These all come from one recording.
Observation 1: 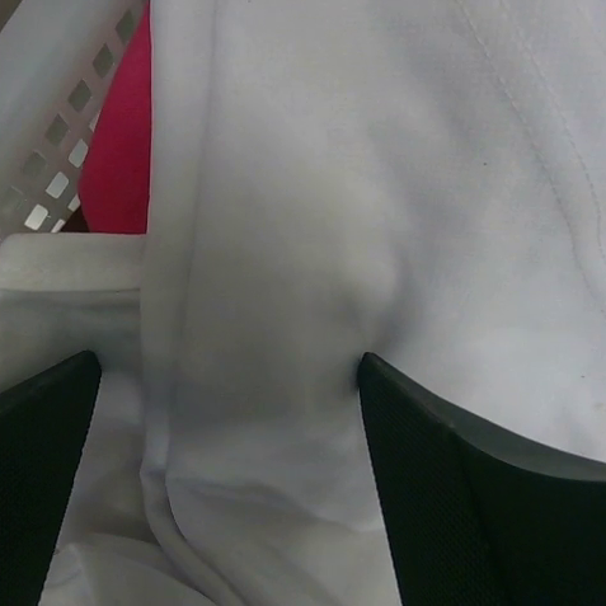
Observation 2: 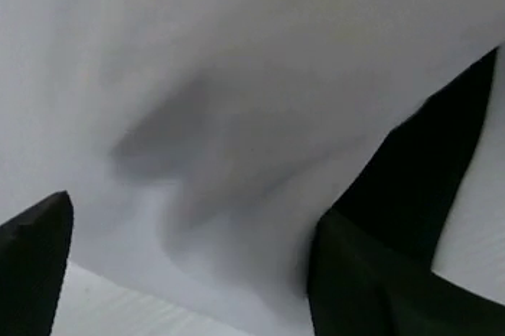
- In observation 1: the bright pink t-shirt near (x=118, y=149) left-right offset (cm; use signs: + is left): 2.6
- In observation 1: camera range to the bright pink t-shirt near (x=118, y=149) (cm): 12.6
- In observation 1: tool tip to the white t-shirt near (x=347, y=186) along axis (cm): 1.8
